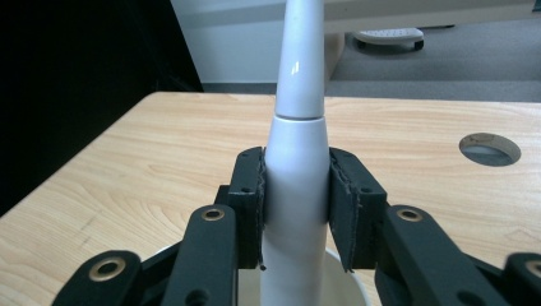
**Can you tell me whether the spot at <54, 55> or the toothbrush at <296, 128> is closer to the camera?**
the toothbrush at <296, 128>

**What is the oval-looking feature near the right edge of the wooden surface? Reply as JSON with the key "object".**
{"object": "a hole cut through the surface"}

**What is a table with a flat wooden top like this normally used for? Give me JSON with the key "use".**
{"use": "working at and putting things on"}

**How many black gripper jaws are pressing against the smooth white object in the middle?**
Two black jaws are pressing against it, one on each side.

